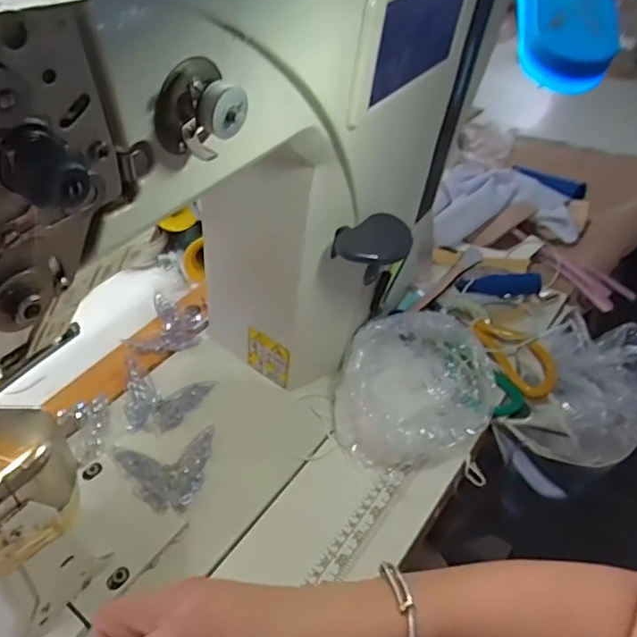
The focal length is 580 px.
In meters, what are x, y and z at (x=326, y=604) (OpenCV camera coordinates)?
(0.004, 0.139, 0.282)

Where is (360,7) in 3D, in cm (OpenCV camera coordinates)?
(2.2, -16.2, 29.9)

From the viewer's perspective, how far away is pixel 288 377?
0.55 metres

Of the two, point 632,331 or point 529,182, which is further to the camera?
point 529,182

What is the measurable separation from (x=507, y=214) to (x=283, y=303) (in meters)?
0.40

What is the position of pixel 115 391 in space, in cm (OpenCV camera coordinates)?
(-19.9, 7.2, 55.7)

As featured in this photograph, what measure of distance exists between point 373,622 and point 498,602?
71 millimetres

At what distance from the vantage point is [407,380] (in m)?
0.55

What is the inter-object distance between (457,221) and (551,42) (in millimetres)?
583

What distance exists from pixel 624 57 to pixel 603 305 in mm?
1015

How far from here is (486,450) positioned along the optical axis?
0.58 m

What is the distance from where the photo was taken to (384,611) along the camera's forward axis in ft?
0.95

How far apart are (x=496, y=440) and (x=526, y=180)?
14.59 inches

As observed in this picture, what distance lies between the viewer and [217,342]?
0.59m

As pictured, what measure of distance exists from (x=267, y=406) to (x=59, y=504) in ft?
0.77

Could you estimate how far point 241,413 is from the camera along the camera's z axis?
54.4 centimetres

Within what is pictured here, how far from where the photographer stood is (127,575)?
43.0cm

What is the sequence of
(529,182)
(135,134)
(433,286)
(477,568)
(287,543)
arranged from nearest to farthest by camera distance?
(135,134), (477,568), (287,543), (433,286), (529,182)

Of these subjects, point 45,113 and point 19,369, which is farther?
point 19,369

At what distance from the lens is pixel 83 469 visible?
486 millimetres

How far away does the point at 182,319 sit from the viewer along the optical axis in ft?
2.00

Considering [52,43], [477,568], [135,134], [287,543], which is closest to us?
[52,43]

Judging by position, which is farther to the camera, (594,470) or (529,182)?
(529,182)
